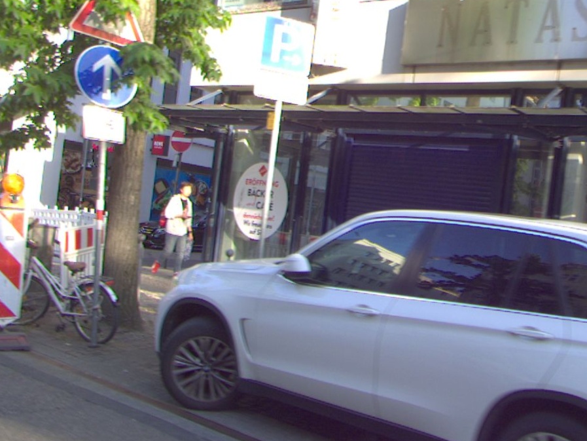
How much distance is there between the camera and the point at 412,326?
389 centimetres

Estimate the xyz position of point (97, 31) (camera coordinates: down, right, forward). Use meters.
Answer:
(-1.80, -1.88, 6.91)

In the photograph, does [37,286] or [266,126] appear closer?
[37,286]

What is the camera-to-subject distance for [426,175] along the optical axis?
402 inches

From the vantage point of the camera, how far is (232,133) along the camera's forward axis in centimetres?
1310

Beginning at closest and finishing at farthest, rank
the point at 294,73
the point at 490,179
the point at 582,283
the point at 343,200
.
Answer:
the point at 582,283, the point at 294,73, the point at 490,179, the point at 343,200

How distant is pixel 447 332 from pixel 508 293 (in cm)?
43

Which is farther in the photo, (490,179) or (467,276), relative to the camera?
(490,179)

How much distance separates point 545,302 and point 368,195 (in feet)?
24.6

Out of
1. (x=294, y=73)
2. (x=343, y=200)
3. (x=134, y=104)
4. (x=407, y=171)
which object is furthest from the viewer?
(x=343, y=200)

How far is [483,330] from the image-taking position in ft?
11.7

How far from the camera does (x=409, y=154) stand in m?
10.4

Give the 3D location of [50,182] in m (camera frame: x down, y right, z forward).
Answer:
(-1.22, -7.99, 23.75)

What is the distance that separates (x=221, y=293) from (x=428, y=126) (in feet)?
17.4

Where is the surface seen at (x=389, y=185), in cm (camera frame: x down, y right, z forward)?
(-56, 162, 1071)

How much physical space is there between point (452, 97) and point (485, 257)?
6.80m

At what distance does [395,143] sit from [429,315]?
23.4ft

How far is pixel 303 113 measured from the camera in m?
9.96

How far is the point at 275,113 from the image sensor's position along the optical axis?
34.2 ft

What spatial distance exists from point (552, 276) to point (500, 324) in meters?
0.40

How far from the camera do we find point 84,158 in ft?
73.6

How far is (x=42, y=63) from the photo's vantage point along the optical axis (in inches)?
285

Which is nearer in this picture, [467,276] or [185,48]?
[467,276]
